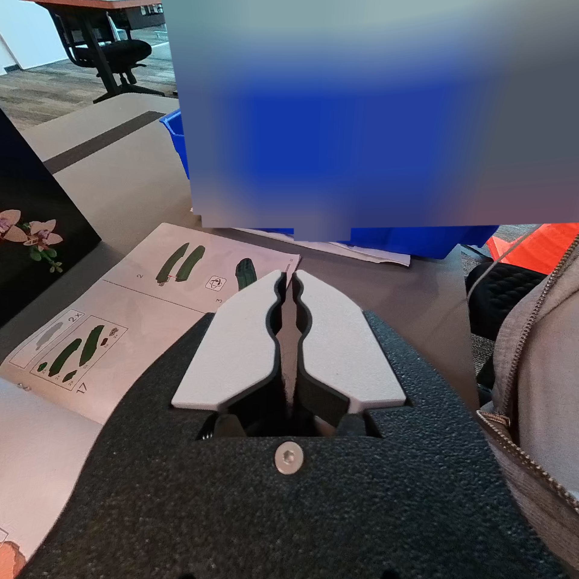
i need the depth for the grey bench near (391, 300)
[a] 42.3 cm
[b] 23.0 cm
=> b
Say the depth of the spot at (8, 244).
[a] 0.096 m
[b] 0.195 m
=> b
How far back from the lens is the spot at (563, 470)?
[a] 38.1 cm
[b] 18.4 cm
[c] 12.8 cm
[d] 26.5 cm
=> c
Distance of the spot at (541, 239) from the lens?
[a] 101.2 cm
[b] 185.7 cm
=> a
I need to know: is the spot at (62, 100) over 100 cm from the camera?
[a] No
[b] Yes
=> b
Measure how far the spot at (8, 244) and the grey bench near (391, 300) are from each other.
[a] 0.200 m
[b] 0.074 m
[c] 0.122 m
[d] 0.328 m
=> d
